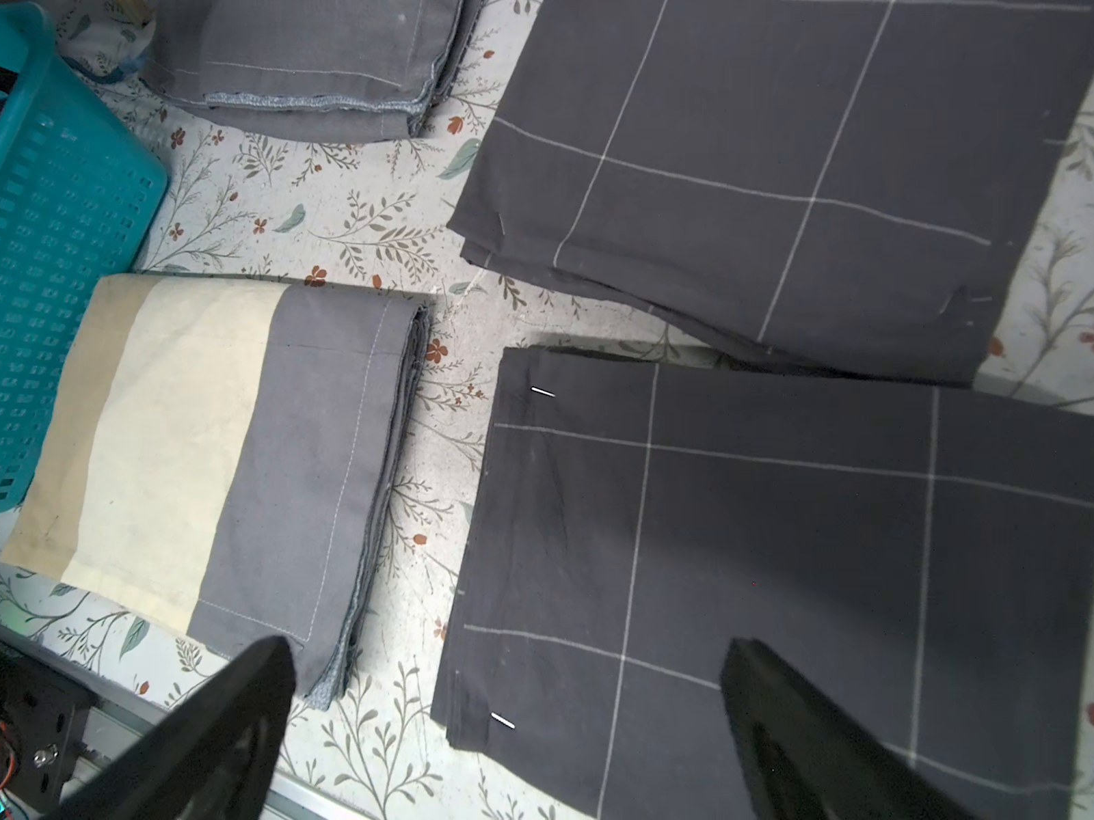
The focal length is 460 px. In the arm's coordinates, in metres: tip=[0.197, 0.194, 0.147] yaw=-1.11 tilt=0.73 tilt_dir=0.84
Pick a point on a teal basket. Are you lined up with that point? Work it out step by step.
Teal basket: pixel (23, 214)
Going straight down, the gripper lands at: (598, 579)
Gap right in the image ~ -0.335 m
Gap up in the image ~ 0.192 m
Image right, in the arm's axes = (cos(yaw), sin(yaw)) = (cos(-1.11), sin(-1.11)) = (0.445, -0.896)
Image up, in the arm's axes = (-sin(yaw), cos(yaw)) = (0.896, 0.445)
Move = gap right * image right + gap up * image up = -0.335 * (0.445, -0.896) + 0.192 * (0.896, 0.445) = (0.023, 0.386) m
Goal = tip + move = (0.197, 0.194) + (0.023, 0.386) = (0.220, 0.580) m
Length of the move = sqrt(0.023**2 + 0.386**2) = 0.387 m
Lined up (within 0.02 m)? 0.387 >= 0.02, so no
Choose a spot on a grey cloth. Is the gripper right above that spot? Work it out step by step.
Grey cloth: pixel (775, 172)
Going straight down, the gripper lands at: (598, 579)
Gap right in the image ~ 0.086 m
Gap up in the image ~ 0.166 m
Image right, in the arm's axes = (cos(yaw), sin(yaw)) = (cos(-1.11), sin(-1.11)) = (0.445, -0.896)
Image up, in the arm's axes = (-sin(yaw), cos(yaw)) = (0.896, 0.445)
Move = gap right * image right + gap up * image up = 0.086 * (0.445, -0.896) + 0.166 * (0.896, 0.445) = (0.187, -0.003) m
Goal = tip + move = (0.197, 0.194) + (0.187, -0.003) = (0.384, 0.191) m
Length of the move = sqrt(0.187**2 + (-0.003)**2) = 0.187 m
Lined up (within 0.02 m)? 0.187 >= 0.02, so no
